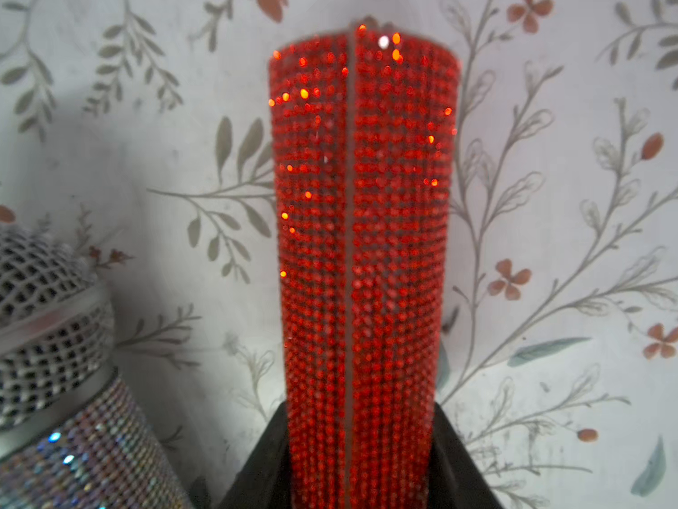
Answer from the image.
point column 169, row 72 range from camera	90 mm
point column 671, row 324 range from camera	100 mm
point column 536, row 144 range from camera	89 mm
